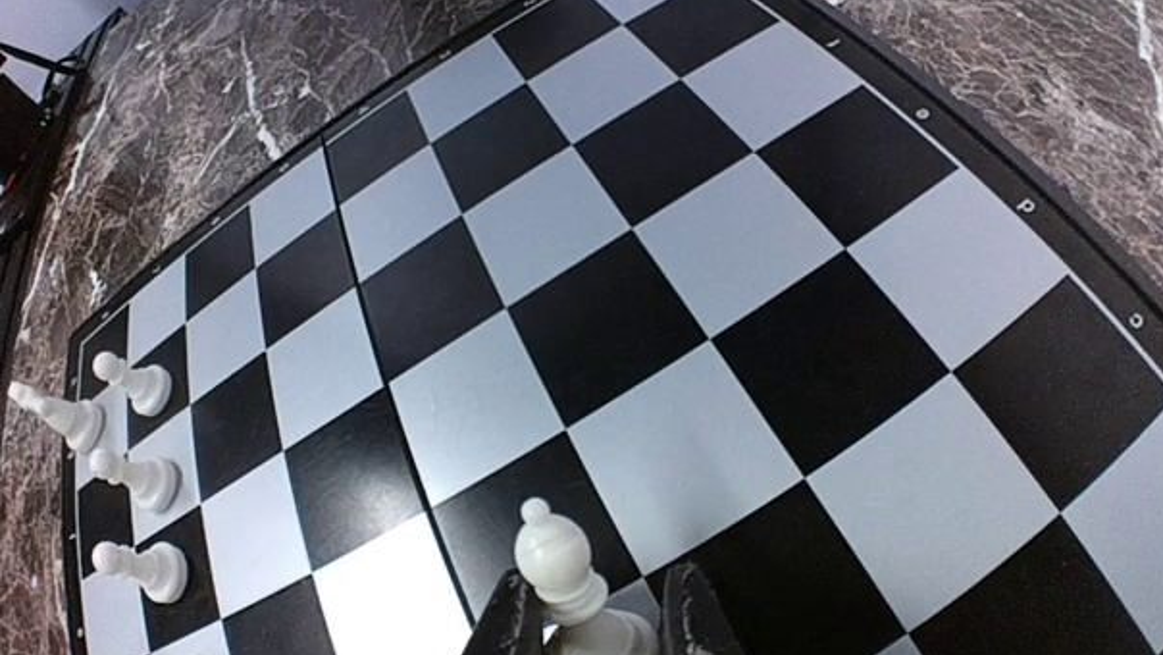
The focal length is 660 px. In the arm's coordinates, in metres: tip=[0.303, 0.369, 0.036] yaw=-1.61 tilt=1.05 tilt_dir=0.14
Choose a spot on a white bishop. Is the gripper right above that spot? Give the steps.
White bishop: at (574, 609)
Spot straight below the gripper: (600, 598)
Offset right in the image ≈ 0.000 m
Offset up in the image ≈ -0.003 m
Image right, in the arm's axes = (cos(yaw), sin(yaw)) = (cos(-1.61), sin(-1.61)) = (-0.039, -0.999)
Image up, in the arm's axes = (-sin(yaw), cos(yaw)) = (0.999, -0.039)
Move = offset right · image right + offset up · image up = 0.000 · (-0.039, -0.999) + (-0.003) · (0.999, -0.039) = (-0.003, 0.000) m
New position = tip + move = (0.303, 0.369) + (-0.003, 0.000) = (0.300, 0.369) m
Length of the move = √((-0.003)² + 0.000²) = 0.003 m
Lined up (within 0.02 m)? 0.003 < 0.02, so yes
